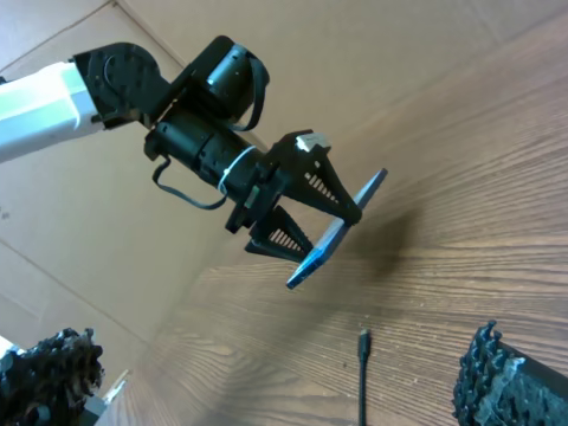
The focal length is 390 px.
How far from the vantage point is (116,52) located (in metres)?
0.326

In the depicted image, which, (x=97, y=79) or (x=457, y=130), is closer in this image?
(x=97, y=79)

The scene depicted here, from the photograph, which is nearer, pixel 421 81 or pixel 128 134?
pixel 421 81

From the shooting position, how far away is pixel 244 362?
0.519 metres

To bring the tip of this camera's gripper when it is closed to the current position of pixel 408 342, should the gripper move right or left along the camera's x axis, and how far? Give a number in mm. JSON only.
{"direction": "right", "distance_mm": 106}

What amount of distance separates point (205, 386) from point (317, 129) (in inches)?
24.79

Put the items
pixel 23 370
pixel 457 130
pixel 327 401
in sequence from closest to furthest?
1. pixel 23 370
2. pixel 327 401
3. pixel 457 130

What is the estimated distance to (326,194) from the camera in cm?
35.3

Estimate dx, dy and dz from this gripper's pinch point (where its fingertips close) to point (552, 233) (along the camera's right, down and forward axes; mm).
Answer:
(201, -19, 191)

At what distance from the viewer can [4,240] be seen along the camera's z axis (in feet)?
2.904

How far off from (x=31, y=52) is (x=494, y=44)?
3.607 ft

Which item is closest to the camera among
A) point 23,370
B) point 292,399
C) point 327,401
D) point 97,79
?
point 23,370

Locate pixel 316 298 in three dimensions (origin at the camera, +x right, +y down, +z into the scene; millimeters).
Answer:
(41, 108, 484)

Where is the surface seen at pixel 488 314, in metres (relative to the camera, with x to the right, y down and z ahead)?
(0.151, 0.075, 0.283)

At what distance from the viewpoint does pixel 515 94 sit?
44.4cm

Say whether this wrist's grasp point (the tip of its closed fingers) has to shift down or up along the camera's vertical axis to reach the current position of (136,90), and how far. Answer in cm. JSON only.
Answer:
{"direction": "up", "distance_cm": 14.0}

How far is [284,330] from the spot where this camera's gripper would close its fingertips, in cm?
41.7

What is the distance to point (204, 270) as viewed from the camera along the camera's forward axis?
1015 mm

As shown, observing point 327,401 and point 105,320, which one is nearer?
point 327,401

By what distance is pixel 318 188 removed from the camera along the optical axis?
35.3cm

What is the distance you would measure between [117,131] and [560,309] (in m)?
1.060

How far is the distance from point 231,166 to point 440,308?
0.721 feet

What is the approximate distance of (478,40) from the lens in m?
0.576

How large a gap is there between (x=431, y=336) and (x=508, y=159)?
0.198 metres

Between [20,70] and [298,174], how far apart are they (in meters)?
1.034

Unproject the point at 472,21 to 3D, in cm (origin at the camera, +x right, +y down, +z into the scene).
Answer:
(27.8, -28.2, 56.2)

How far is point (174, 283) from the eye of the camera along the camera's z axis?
1019mm
